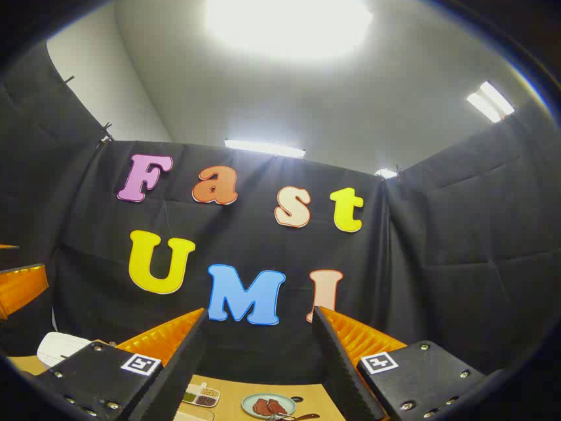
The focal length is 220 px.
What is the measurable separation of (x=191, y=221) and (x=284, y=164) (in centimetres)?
61.9

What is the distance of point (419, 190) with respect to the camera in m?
0.92

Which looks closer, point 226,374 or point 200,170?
point 226,374

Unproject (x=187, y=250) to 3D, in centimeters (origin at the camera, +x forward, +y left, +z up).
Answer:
(84.8, 40.7, -19.5)

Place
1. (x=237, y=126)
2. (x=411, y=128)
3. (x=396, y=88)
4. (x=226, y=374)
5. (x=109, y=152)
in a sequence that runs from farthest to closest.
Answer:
1. (x=237, y=126)
2. (x=411, y=128)
3. (x=396, y=88)
4. (x=109, y=152)
5. (x=226, y=374)

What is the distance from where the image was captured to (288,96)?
91.02 inches

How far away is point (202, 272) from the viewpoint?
83.2 centimetres

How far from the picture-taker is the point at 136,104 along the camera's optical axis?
201.4cm

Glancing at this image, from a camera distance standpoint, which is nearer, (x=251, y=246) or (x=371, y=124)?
(x=251, y=246)

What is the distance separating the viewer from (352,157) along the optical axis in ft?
10.78

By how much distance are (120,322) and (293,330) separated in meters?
0.82

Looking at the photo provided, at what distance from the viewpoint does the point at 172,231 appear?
2.846 ft

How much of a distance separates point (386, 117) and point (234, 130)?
2.26 meters

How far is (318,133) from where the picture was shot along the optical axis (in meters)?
2.91

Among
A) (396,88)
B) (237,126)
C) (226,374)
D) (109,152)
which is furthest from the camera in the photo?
(237,126)

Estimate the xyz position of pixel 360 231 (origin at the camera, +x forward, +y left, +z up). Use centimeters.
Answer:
(104.5, -41.9, -11.6)

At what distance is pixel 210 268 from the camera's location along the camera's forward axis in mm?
849

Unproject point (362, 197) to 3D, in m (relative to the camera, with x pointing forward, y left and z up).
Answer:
(1.148, -0.470, 0.092)

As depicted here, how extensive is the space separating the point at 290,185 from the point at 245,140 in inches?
99.25

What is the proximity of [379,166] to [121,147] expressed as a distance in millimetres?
3654

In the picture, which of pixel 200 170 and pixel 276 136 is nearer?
pixel 200 170

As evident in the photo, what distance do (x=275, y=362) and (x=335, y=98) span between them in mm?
2889

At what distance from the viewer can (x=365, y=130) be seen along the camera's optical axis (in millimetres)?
2644
